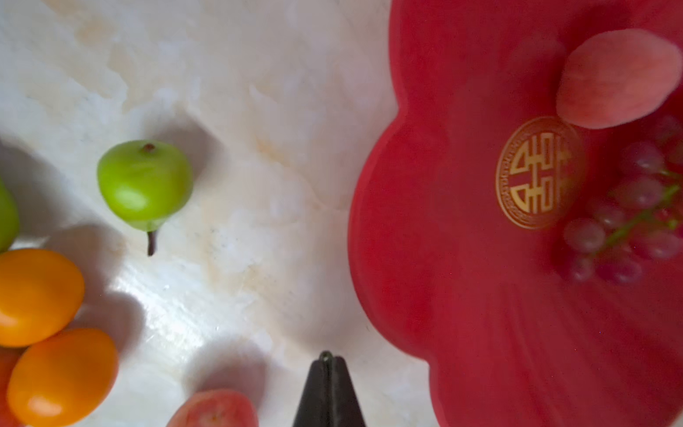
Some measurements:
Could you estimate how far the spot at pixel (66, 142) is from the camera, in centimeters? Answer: 11.3 centimeters
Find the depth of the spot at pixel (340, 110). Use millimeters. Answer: 139 millimeters
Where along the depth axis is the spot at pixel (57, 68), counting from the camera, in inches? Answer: 4.3 inches
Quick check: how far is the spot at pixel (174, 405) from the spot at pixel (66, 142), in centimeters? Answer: 12.3 centimeters
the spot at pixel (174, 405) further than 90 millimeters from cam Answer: yes
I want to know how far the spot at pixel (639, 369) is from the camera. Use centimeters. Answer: 16.7 centimeters
